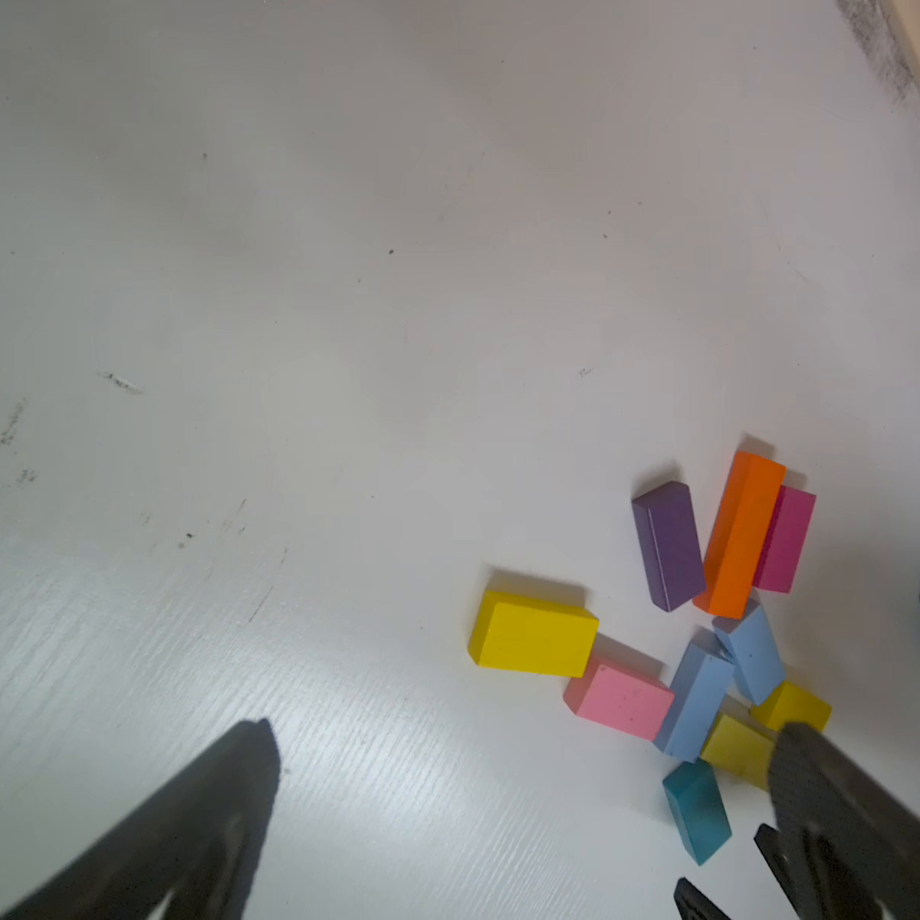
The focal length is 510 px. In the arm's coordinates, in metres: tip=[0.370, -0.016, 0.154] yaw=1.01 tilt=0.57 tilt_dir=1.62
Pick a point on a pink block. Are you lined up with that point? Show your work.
Pink block: pixel (623, 695)
Going straight down, the gripper lands at: (370, 537)
Offset right in the image: about 0.124 m
Offset up in the image: about -0.094 m
Image right, in the arm's axes = (cos(yaw), sin(yaw)) = (cos(1.01), sin(1.01)) = (0.532, 0.847)
Image up, in the arm's axes = (-sin(yaw), cos(yaw)) = (-0.847, 0.532)
Move = offset right * image right + offset up * image up = 0.124 * (0.532, 0.847) + (-0.094) * (-0.847, 0.532) = (0.146, 0.055) m
New position = tip + move = (0.370, -0.016) + (0.146, 0.055) = (0.516, 0.039) m
Distance to move = sqrt(0.146^2 + 0.055^2) = 0.156 m
Lined up (within 0.02 m)? 0.156 >= 0.02, so no
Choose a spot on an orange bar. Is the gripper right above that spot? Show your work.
Orange bar: pixel (742, 534)
Going straight down, the gripper lands at: (370, 537)
Offset right in the image: about 0.202 m
Offset up in the image: about -0.021 m
Image right, in the arm's axes = (cos(yaw), sin(yaw)) = (cos(1.01), sin(1.01)) = (0.532, 0.847)
Image up, in the arm's axes = (-sin(yaw), cos(yaw)) = (-0.847, 0.532)
Move = offset right * image right + offset up * image up = 0.202 * (0.532, 0.847) + (-0.021) * (-0.847, 0.532) = (0.125, 0.160) m
New position = tip + move = (0.370, -0.016) + (0.125, 0.160) = (0.495, 0.144) m
Distance to move = sqrt(0.125^2 + 0.160^2) = 0.203 m
Lined up (within 0.02 m)? 0.203 >= 0.02, so no
